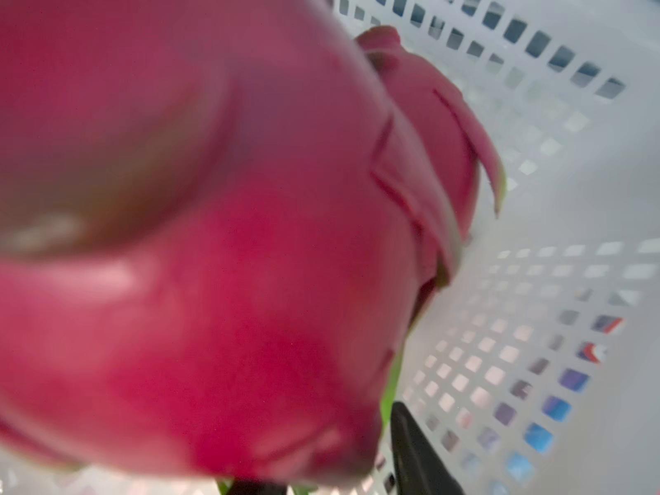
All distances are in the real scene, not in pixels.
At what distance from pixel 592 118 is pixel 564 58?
0.026 m

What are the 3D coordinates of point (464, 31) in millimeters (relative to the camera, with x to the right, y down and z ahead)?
(61, -91, 128)

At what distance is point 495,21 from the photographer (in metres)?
0.119

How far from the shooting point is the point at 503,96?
13.4 centimetres

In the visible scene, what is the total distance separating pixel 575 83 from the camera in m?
0.114

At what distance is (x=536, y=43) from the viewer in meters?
0.114

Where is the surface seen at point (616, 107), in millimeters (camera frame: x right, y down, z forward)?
(112, -51, 109)

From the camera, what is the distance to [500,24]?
118 mm

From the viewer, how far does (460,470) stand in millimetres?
132

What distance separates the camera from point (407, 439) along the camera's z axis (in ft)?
0.243

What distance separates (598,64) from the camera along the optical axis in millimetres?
106

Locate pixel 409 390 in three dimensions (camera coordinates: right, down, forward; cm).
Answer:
(5.0, 8.4, 17.1)

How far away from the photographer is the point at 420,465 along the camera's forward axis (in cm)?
6.5
